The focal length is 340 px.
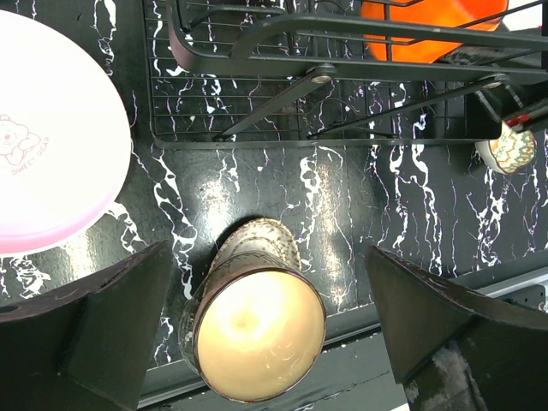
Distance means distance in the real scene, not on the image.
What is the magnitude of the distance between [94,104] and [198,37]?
12.6 cm

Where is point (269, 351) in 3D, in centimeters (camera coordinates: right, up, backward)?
(-0.6, -15.1, -35.2)

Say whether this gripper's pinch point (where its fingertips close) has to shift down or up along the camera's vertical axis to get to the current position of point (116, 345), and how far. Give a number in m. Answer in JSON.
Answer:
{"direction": "down", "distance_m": 0.020}

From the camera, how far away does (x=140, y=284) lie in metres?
0.111

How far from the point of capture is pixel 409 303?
0.104 metres

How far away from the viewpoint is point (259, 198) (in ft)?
1.247

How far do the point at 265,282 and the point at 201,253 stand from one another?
0.076m

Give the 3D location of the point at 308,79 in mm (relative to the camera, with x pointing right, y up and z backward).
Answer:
(13, 52, -134)

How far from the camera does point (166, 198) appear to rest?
34.5 centimetres

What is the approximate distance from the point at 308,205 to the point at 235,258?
11.8cm

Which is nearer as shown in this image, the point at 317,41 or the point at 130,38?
the point at 130,38

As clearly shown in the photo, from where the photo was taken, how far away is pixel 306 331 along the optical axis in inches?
13.47

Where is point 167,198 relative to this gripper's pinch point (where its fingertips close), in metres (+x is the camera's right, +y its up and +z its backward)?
(-0.110, 0.030, -0.196)

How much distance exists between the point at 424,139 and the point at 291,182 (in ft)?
0.659

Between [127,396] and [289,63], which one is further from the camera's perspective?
[289,63]

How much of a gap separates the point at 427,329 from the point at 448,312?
0.043 ft

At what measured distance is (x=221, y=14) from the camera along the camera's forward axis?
0.351 meters

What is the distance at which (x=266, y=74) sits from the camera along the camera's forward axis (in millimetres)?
132

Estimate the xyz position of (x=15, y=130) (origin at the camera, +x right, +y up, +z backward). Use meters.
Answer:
(-0.229, 0.069, -0.291)

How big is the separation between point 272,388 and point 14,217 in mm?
285

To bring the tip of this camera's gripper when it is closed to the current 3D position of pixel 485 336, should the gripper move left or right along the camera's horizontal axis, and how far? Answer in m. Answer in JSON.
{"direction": "right", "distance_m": 0.045}

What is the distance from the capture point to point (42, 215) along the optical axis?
0.301 metres

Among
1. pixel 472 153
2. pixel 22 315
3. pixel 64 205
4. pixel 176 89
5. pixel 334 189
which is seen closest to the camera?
pixel 22 315

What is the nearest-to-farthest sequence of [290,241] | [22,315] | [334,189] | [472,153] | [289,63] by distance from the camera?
[22,315], [289,63], [290,241], [334,189], [472,153]

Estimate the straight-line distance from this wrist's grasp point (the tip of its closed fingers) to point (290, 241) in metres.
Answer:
0.234

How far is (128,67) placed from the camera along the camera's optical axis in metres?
0.324

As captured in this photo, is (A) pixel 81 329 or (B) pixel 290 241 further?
(B) pixel 290 241
